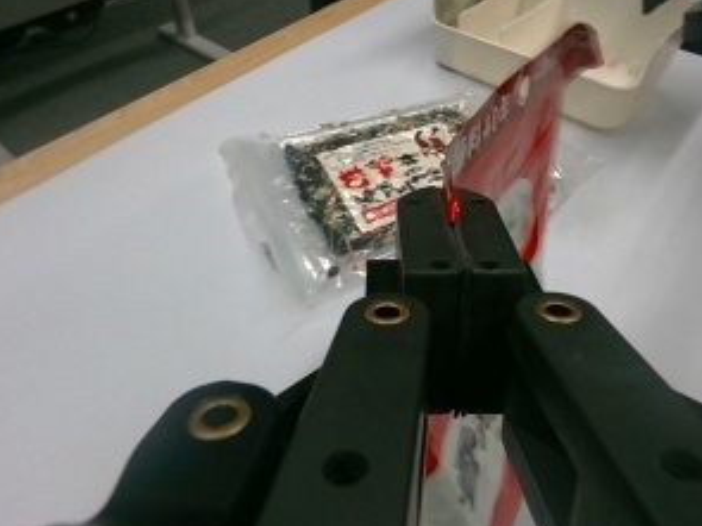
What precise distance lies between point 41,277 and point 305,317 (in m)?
0.19

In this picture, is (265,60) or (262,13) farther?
(262,13)

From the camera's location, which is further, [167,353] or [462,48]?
[462,48]

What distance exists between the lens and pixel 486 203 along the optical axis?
0.387 ft

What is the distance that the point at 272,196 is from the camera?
40.8 centimetres

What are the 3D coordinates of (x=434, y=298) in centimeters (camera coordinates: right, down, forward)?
(1.4, 0.6, 8.7)

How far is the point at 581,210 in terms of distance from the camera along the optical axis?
40.2 centimetres

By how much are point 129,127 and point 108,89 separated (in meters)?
1.48

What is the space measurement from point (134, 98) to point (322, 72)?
1404 mm

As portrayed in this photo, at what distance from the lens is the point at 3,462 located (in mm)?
296

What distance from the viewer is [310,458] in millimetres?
54

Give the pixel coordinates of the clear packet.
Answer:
(372, 184)

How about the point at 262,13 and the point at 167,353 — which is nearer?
the point at 167,353

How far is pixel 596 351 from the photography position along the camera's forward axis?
67mm

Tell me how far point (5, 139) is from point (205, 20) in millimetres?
882

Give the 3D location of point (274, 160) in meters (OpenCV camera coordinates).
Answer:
(-0.062, -0.085, 0.437)

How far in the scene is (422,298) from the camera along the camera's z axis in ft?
0.29

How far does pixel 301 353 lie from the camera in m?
0.33
